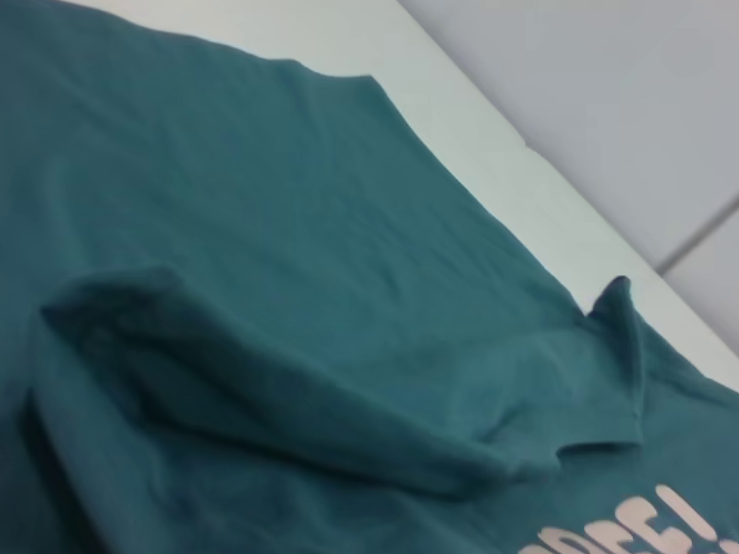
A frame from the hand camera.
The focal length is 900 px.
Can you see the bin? no
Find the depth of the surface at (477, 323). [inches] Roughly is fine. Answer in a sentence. Its depth is about 20 in.
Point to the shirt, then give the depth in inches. (235, 286), 16 in
